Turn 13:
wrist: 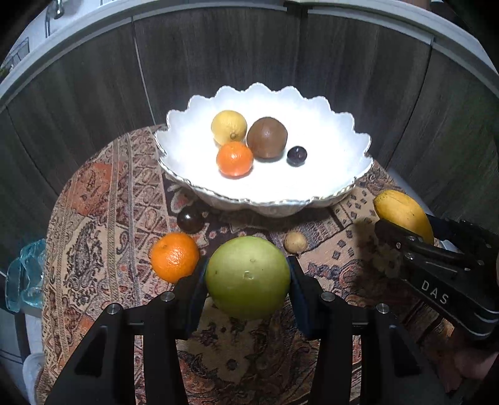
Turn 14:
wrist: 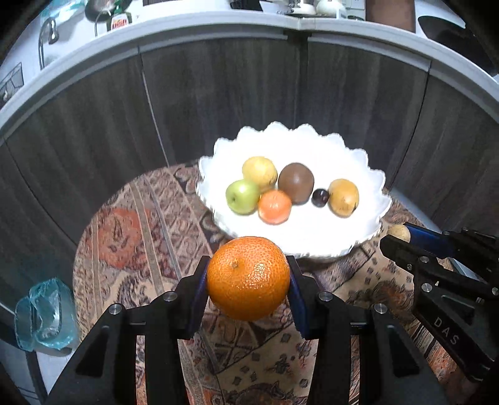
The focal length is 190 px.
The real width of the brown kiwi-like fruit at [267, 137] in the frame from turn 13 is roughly 5.4 centimeters.
